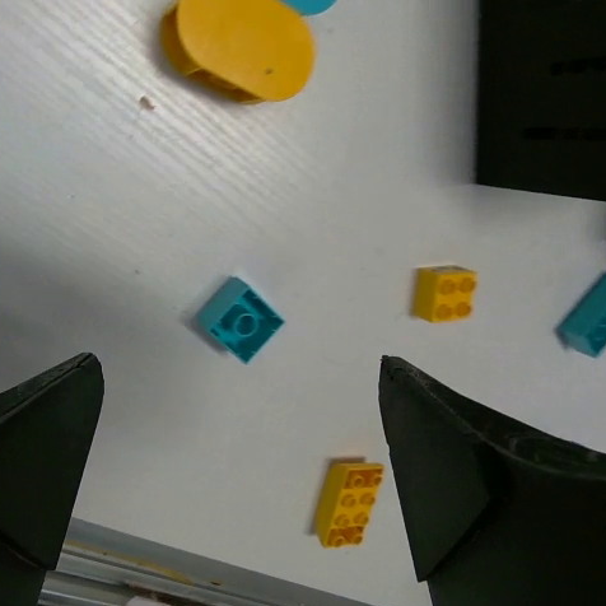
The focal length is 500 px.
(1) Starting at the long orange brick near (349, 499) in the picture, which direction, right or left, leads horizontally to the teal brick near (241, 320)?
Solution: Left
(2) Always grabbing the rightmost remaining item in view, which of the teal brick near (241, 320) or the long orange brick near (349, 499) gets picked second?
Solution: The teal brick
